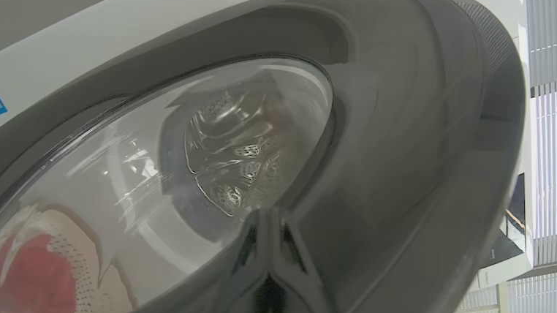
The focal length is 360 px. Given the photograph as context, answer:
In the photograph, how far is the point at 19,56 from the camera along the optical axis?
1.509 feet

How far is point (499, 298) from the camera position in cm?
161.5

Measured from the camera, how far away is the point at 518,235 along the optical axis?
50.8 cm

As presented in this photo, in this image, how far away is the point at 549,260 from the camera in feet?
5.20

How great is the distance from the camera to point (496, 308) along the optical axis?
5.380 ft

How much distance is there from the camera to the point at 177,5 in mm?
398

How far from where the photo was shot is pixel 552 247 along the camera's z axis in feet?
5.10

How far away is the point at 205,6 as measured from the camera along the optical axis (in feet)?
1.29
